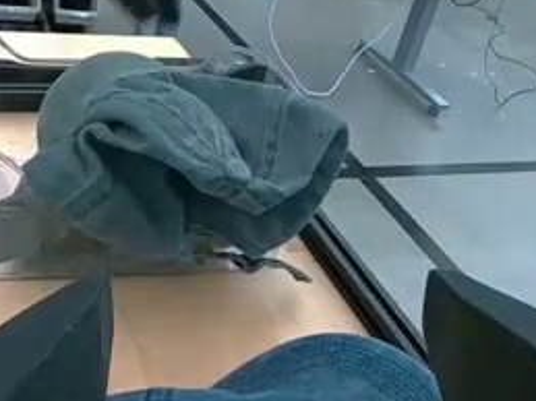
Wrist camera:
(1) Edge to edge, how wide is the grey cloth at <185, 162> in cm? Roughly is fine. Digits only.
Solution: 12
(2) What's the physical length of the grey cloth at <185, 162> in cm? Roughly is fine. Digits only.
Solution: 20
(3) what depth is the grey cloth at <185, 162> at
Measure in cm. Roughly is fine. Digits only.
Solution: 38
